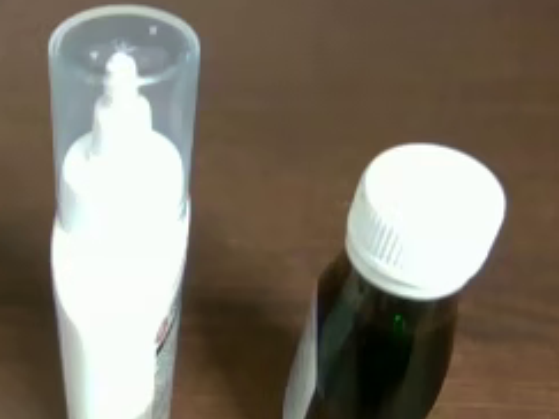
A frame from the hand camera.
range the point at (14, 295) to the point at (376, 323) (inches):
5.8
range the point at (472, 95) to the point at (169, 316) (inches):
10.6
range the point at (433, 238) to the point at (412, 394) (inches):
1.9
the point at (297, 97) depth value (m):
0.383
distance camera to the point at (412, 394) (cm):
19.2
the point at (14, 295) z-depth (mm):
268
